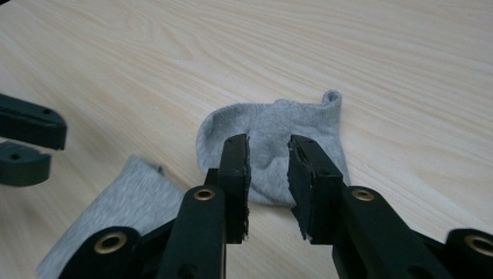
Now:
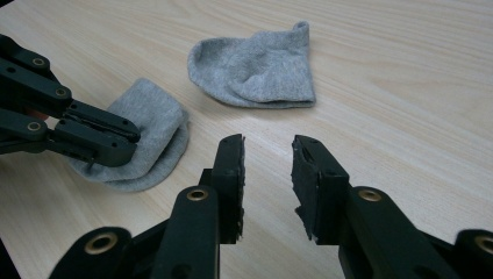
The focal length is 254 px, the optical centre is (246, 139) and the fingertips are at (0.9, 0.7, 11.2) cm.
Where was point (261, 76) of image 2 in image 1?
[284, 159]
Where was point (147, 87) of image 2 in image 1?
[146, 176]
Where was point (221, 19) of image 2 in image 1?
[230, 66]
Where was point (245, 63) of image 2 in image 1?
[267, 145]
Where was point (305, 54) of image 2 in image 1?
[337, 133]
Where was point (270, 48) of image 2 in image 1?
[295, 123]
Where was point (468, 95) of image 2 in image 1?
out of view
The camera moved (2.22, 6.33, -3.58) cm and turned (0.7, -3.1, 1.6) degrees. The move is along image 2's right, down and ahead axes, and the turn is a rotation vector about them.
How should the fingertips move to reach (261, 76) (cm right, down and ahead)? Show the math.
Match in image 1: (284, 159)
Lens distortion: small
With the camera's turn undone = (284, 159) rotated by (-0.7, 3.1, -1.6) degrees = (299, 161)
Disparity in y = 161 - 76 = 85 px
Pixels from centre = 161 - 139 = 22 px
Depth = (focal length × move down - pixels from centre × move ahead) / disparity = (254 × 6.33 - 22 × (-3.58)) / 85 = (1607.82 - (-78.76)) / 85 = 1686.58 / 85 = 19.8 cm
Right of the camera = (x - centre x) × depth / focal length = (261 - 246) × 19.8 / 254 = 1.2 cm
Down from the camera = (y - centre y) × depth / focal length = (76 - 139) × 19.8 / 254 = -4.9 cm
Offset = (right, down, depth) - fingertips = (1.2, -4.9, 19.8) - (0.9, 0.7, 11.2) = (0.3, -5.6, 8.6) cm
Would the fingertips close on that exact spot? no
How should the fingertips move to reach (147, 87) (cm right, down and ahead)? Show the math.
Match in image 1: (146, 176)
Lens distortion: small
With the camera's turn undone = (146, 176) rotated by (-0.7, 3.1, -1.6) degrees = (162, 181)
Disparity in y = 181 - 87 = 94 px
Pixels from centre = 181 - 139 = 42 px
Depth = (focal length × move down - pixels from centre × move ahead) / disparity = (254 × 6.33 - 42 × (-3.58)) / 94 = (1607.82 - (-150.36)) / 94 = 1758.18 / 94 = 18.7 cm
Right of the camera = (x - centre x) × depth / focal length = (147 - 246) × 18.7 / 254 = -7.3 cm
Down from the camera = (y - centre y) × depth / focal length = (87 - 139) × 18.7 / 254 = -3.8 cm
Offset = (right, down, depth) - fingertips = (-7.3, -3.8, 18.7) - (0.9, 0.7, 11.2) = (-8.2, -4.5, 7.5) cm
Would the fingertips close on that exact spot? no
